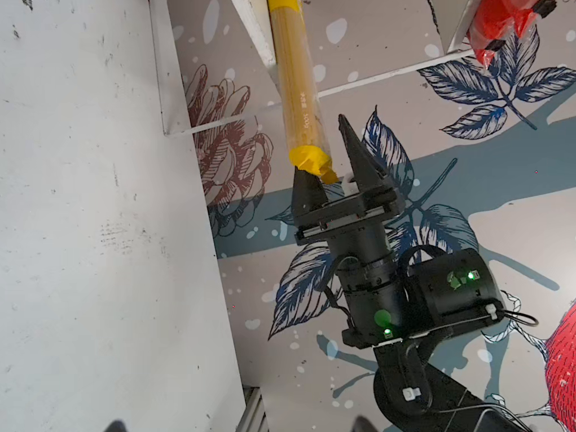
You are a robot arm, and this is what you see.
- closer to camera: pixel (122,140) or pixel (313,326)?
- pixel (122,140)
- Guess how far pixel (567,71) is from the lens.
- 53.9 cm
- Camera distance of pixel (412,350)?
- 34.5 cm
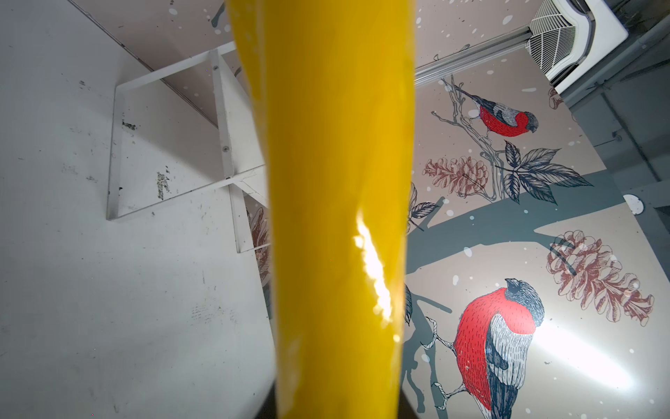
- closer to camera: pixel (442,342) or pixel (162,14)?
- pixel (162,14)
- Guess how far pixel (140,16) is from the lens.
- 39.5 cm
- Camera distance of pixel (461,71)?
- 72.5 cm
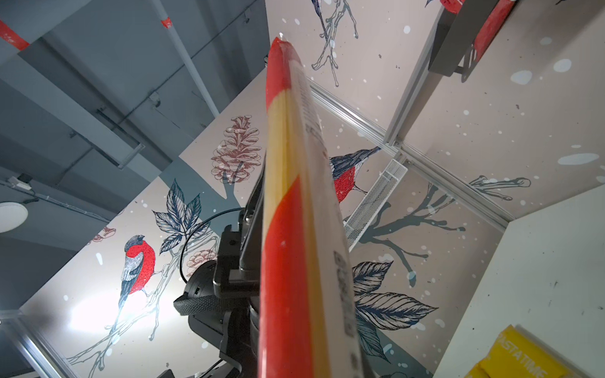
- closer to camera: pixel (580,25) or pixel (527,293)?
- pixel (580,25)
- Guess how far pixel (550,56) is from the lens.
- 43.4 cm
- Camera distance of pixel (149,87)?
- 284.8 cm
